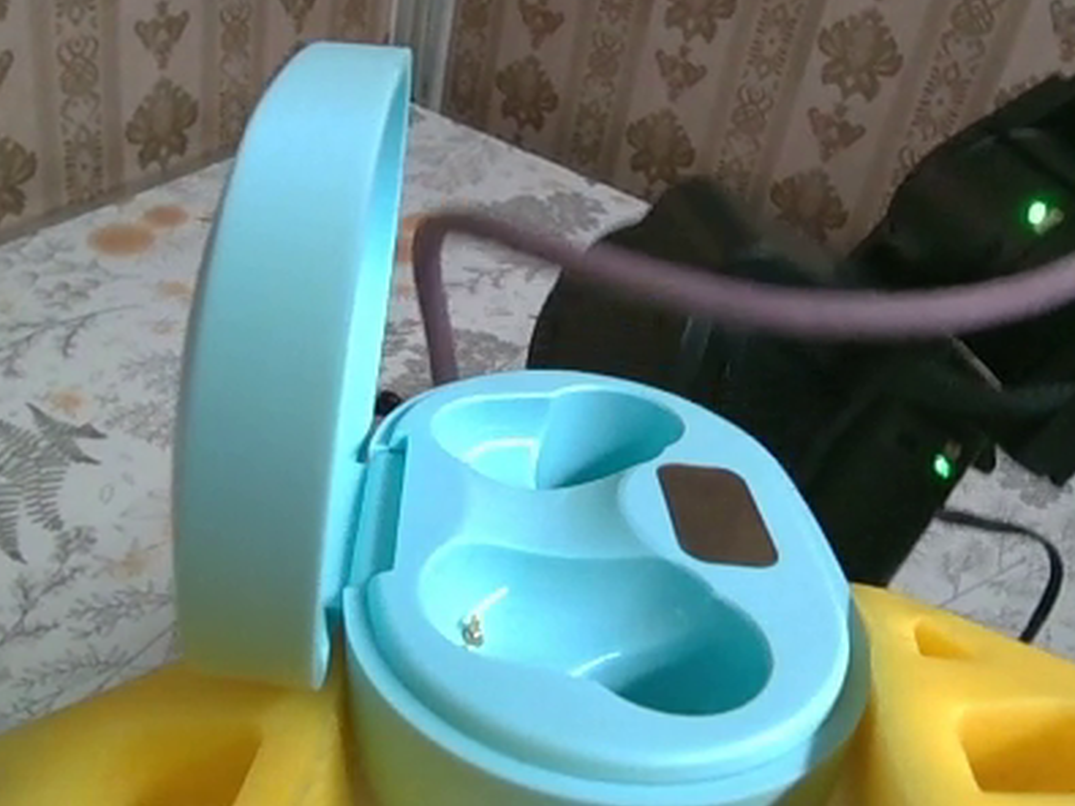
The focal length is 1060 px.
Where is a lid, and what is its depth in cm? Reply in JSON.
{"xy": [284, 344], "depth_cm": 6.0}
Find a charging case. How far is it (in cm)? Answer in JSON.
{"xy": [581, 589], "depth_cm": 8.2}
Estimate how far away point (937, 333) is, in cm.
25.4
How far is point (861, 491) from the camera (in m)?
0.274
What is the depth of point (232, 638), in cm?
6.8
